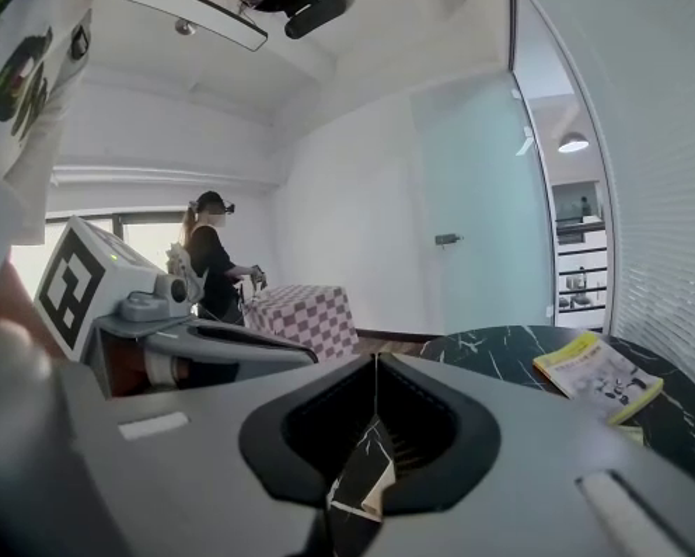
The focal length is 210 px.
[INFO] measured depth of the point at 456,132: 123cm
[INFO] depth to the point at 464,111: 115cm
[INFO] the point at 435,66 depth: 116cm
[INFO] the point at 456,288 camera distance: 153cm
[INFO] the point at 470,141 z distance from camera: 119cm
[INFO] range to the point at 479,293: 143cm
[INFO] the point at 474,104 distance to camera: 109cm
